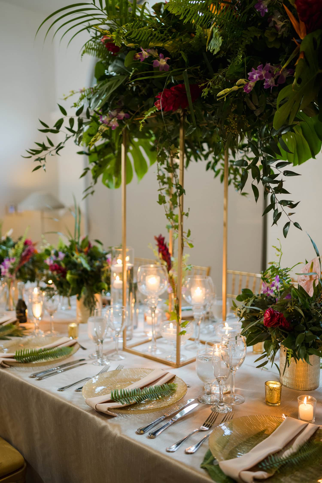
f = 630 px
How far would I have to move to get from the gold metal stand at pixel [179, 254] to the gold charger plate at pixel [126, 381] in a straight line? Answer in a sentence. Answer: The segment joining the gold metal stand at pixel [179, 254] and the gold charger plate at pixel [126, 381] has a length of 0.46 m.
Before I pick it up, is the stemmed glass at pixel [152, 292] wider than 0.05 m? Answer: Yep.
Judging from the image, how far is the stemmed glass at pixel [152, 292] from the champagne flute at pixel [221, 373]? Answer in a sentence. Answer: The champagne flute at pixel [221, 373] lies at a distance from the stemmed glass at pixel [152, 292] of about 0.64 m.
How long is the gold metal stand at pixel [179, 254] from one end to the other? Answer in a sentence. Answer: The estimate for the length of the gold metal stand at pixel [179, 254] is 0.86 m.
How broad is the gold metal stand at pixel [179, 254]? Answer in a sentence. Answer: The real width of the gold metal stand at pixel [179, 254] is roughly 0.20 m.
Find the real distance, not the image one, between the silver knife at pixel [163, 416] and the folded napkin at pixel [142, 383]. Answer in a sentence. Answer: The real-world distance between the silver knife at pixel [163, 416] and the folded napkin at pixel [142, 383] is approximately 0.17 m.
